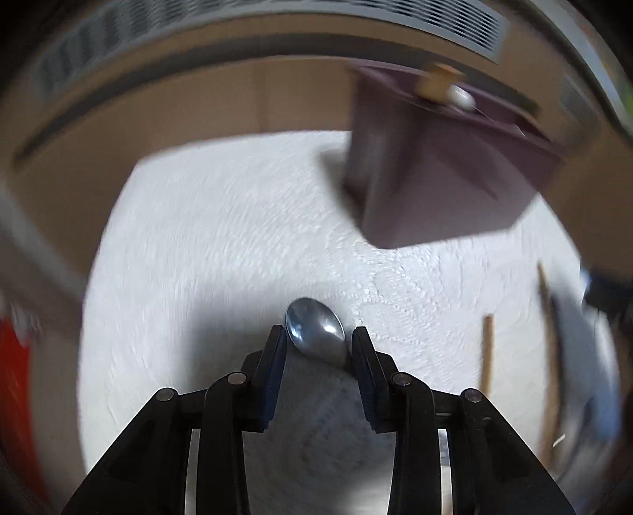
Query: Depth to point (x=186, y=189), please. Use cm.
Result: 19.1 centimetres
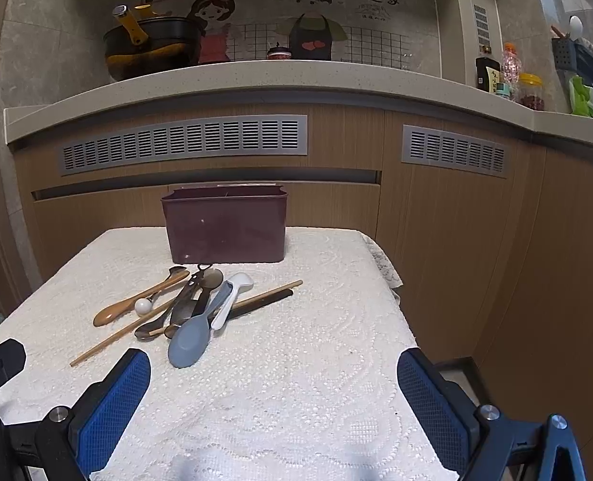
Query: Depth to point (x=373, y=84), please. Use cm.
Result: 48.0 centimetres
